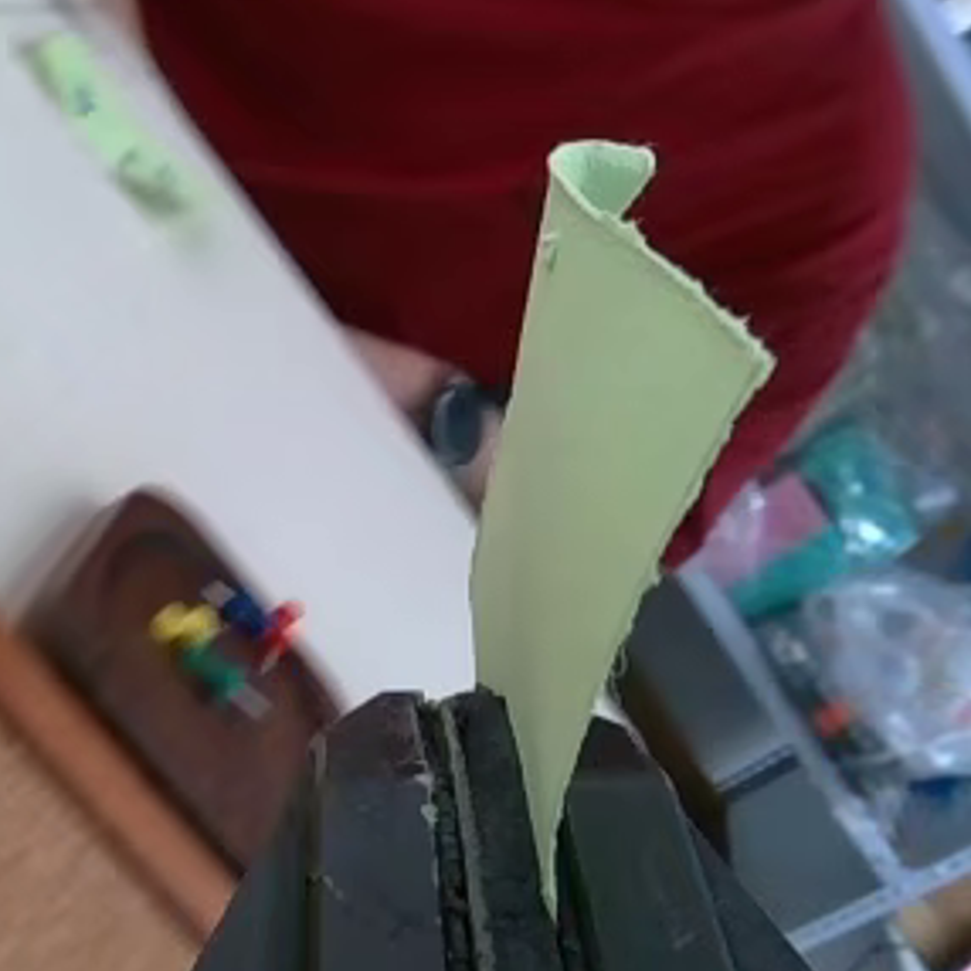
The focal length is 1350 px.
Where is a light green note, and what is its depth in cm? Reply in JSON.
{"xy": [639, 375], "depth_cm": 7.2}
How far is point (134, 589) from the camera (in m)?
0.285
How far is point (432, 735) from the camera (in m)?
0.080
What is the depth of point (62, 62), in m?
0.472
